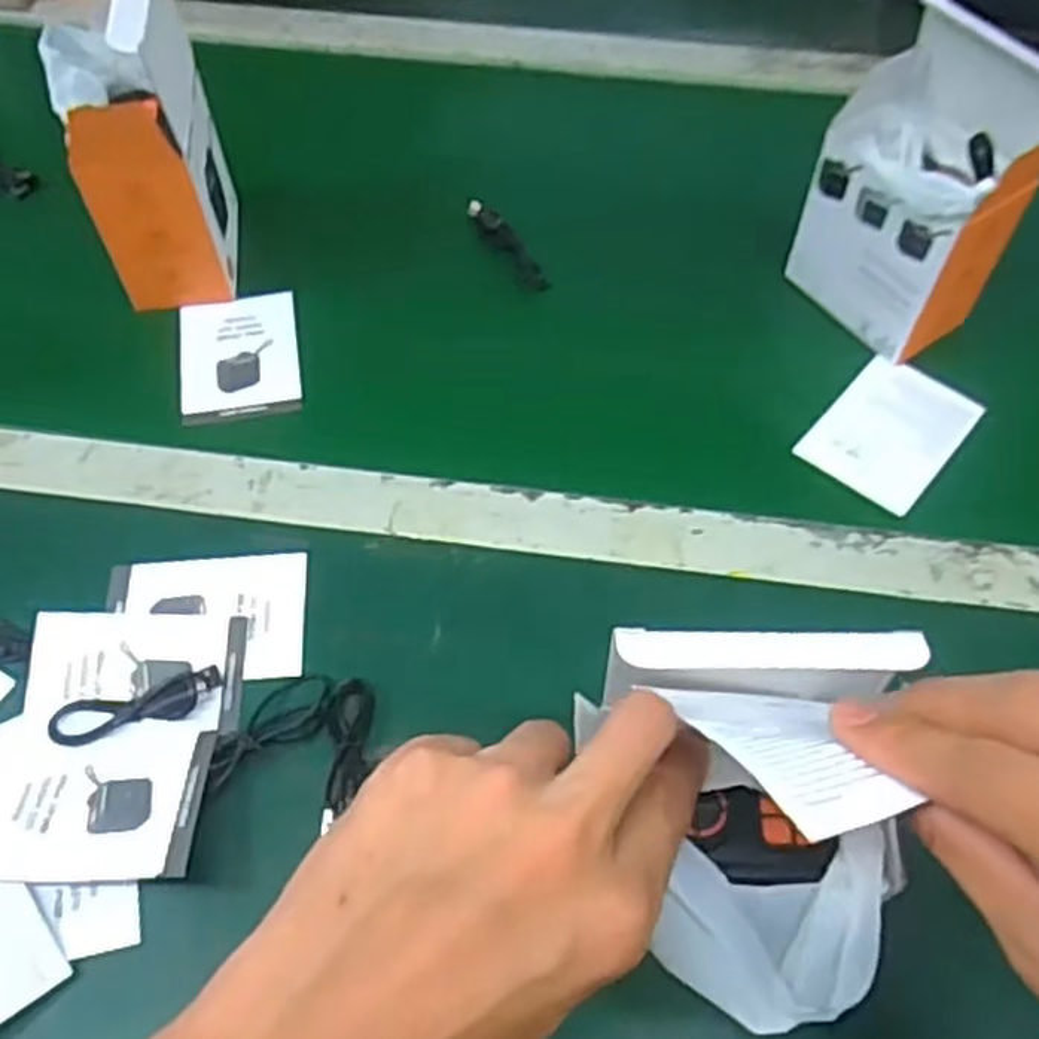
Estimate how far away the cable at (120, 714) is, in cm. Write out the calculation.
Endpoints: (47, 731), (222, 682)
Actual span ≈ 8.6 cm
Span in the image = sqrt((222 - 47)^2 + (731 - 682)^2) = 182 px
Focal length ≈ 990 px
Depth = focal length * actual span / span in the image = 990 * 8.6 / 182 = 46.8 cm
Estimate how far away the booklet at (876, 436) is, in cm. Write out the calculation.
Endpoints: (929, 376), (844, 486)
Actual span ≈ 8.2 cm
Span in the image = sqrt((929 - 844)^2 + (486 - 376)^2) = 139 px
Depth = focal length * actual span / span in the image = 990 * 8.2 / 139 = 58.4 cm
